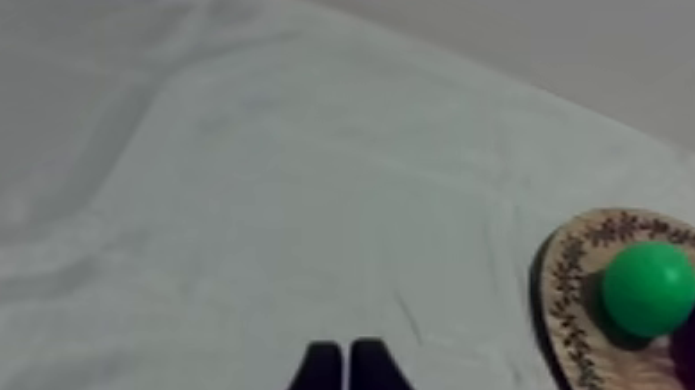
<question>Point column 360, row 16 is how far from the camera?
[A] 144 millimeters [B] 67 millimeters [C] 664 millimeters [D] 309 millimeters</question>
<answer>C</answer>
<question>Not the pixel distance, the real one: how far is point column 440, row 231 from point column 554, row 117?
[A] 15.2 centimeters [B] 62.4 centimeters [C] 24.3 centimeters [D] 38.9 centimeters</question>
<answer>C</answer>
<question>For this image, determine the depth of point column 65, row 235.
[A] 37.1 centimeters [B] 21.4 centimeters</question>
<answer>A</answer>
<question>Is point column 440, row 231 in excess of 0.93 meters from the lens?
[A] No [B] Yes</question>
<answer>A</answer>
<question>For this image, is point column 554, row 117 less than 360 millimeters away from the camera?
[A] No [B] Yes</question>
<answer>A</answer>
